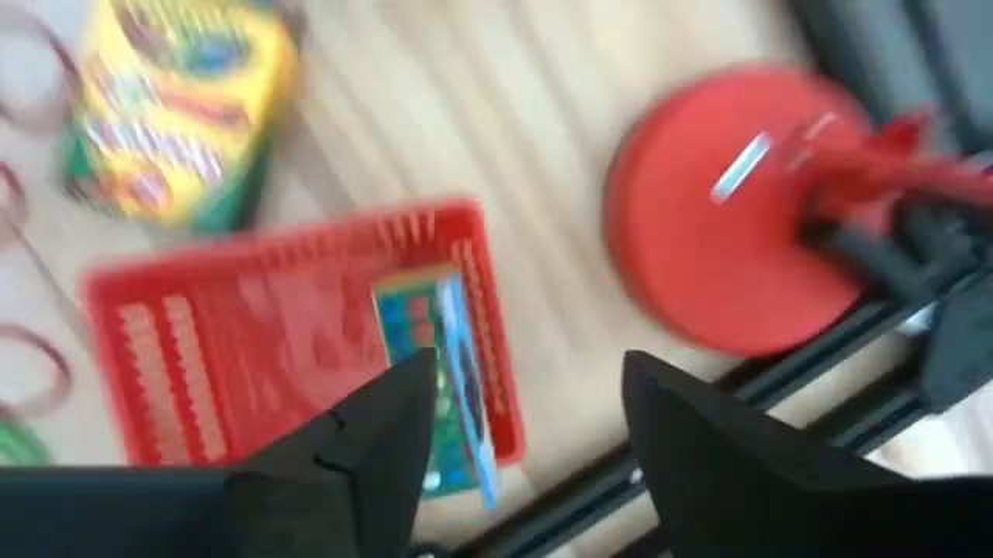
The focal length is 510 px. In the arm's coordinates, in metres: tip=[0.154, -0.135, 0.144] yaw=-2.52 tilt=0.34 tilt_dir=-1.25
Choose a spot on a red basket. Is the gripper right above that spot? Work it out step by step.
Red basket: pixel (239, 341)
Spot straight below the gripper: (490, 317)
Offset right in the picture ~ -0.120 m
Offset up in the picture ~ -0.016 m
Picture right, in the arm's axes = (cos(yaw), sin(yaw)) = (cos(-2.52), sin(-2.52)) = (-0.813, -0.582)
Picture up, in the arm's axes = (-sin(yaw), cos(yaw)) = (0.582, -0.813)
Move = offset right * picture right + offset up * picture up = -0.120 * (-0.813, -0.582) + (-0.016) * (0.582, -0.813) = (0.088, 0.083) m
New position = tip + move = (0.154, -0.135) + (0.088, 0.083) = (0.242, -0.052) m
Length of the move = sqrt(0.088**2 + 0.083**2) = 0.121 m
Lined up (within 0.02 m)? 0.121 >= 0.02, so no
